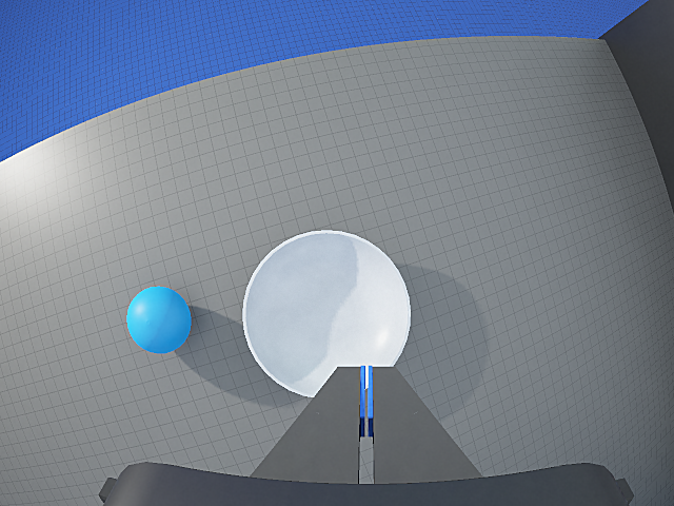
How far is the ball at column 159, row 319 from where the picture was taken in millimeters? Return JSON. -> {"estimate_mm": 322}
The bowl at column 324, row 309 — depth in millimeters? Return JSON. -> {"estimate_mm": 406}
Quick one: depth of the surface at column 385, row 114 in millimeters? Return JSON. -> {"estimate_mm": 444}
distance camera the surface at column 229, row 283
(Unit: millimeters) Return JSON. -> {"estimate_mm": 398}
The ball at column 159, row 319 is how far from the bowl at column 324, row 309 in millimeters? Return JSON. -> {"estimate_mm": 172}
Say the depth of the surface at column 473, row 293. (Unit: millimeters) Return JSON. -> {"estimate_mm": 437}
